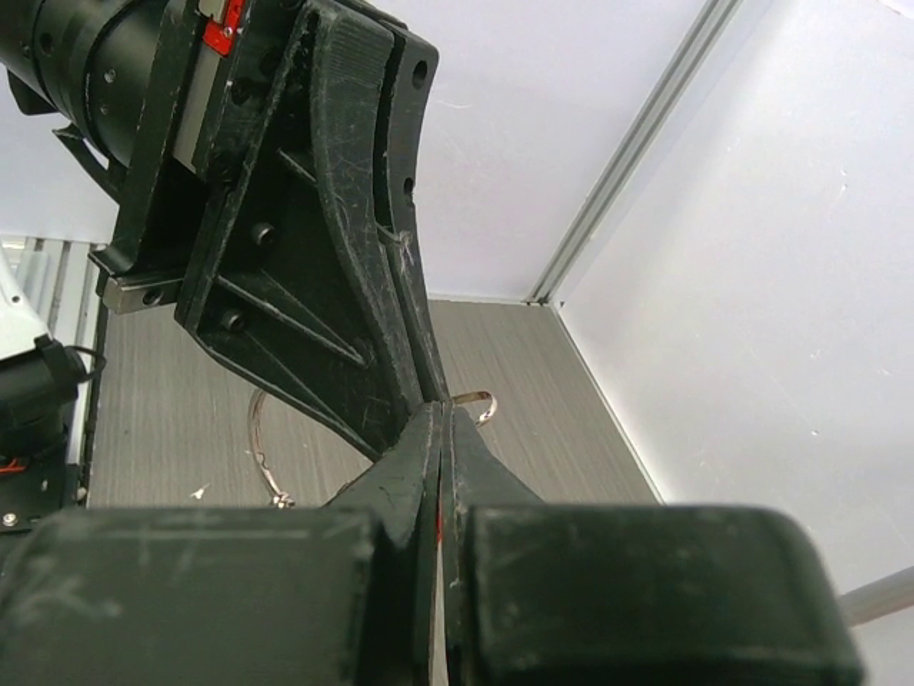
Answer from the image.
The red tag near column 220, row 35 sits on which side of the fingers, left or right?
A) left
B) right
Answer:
A) left
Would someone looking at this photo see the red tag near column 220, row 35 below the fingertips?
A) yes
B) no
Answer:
B) no
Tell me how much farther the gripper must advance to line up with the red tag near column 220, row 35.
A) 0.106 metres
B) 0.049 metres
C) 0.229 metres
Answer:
B) 0.049 metres
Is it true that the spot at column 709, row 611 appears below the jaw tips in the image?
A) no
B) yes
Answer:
B) yes
